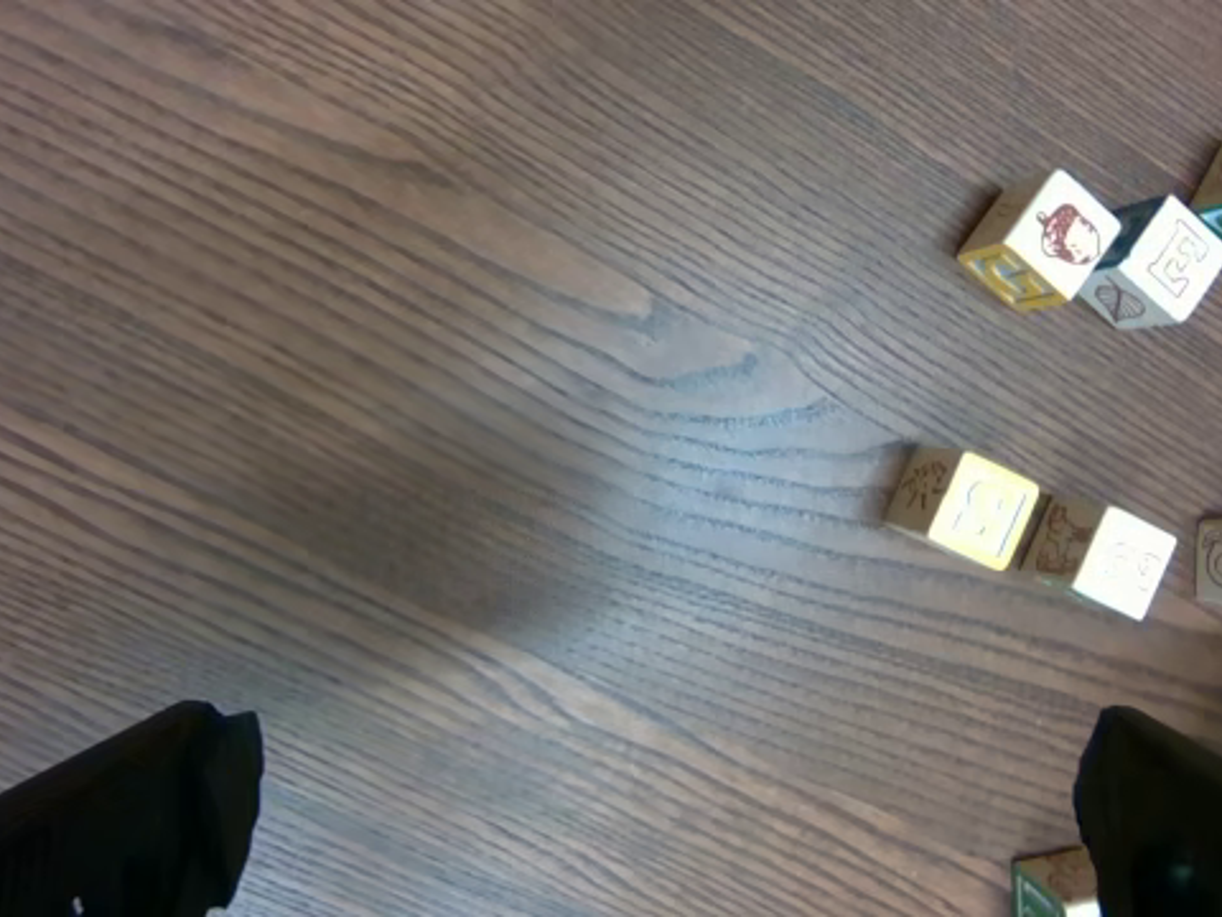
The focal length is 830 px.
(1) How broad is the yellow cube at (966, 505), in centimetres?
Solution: It measures about 4.1 cm.
